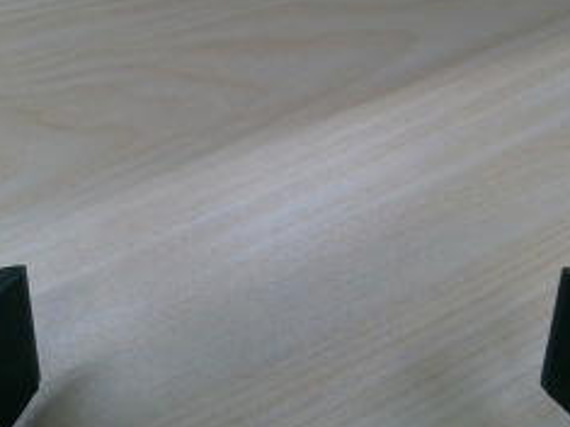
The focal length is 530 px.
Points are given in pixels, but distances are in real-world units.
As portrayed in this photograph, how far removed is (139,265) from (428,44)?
0.178m

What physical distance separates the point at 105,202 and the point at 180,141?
40 millimetres

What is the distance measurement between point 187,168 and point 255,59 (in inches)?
2.81

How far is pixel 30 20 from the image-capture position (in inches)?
9.18

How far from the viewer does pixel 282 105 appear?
226 millimetres

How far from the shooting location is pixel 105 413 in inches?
5.66

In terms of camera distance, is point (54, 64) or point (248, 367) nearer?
point (248, 367)

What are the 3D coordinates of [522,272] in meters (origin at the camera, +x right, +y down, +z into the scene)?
(0.084, 0.021, 0.194)

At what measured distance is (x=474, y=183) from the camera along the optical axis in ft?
0.709

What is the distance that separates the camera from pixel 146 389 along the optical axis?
150 mm

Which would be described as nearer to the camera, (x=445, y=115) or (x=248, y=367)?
(x=248, y=367)

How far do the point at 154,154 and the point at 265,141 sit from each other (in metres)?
0.044

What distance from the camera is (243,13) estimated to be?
0.260 meters

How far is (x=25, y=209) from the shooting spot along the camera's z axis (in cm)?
17.6

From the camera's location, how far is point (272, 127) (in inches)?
8.55

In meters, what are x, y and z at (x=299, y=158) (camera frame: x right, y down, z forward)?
(0.005, -0.021, 0.210)

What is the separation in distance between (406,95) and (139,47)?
0.120m

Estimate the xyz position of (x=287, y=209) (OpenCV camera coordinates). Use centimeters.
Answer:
(0.0, -0.1, 19.5)

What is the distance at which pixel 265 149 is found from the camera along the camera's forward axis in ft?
0.688

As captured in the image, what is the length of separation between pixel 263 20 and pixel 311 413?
185mm

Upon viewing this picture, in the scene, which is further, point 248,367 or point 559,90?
point 559,90
